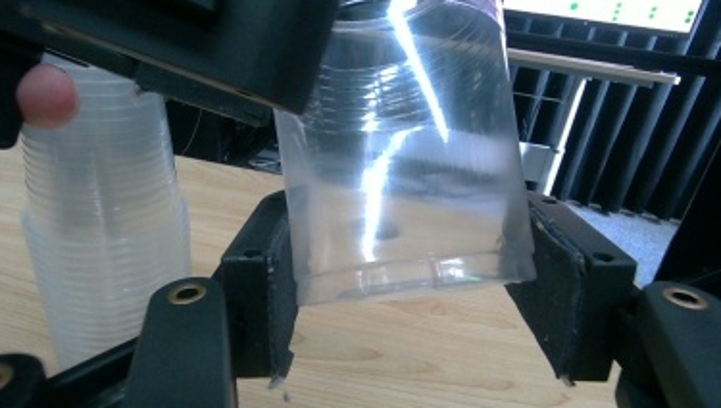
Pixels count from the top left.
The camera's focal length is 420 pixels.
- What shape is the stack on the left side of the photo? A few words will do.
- A tapered, ridged cylinder
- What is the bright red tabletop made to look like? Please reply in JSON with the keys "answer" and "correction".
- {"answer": "wood grain", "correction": "The tabletop is not bright red; it is a light tan color."}
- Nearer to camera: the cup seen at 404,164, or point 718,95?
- The cup seen at 404,164
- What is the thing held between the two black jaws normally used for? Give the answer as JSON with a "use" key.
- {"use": "holding drinks"}
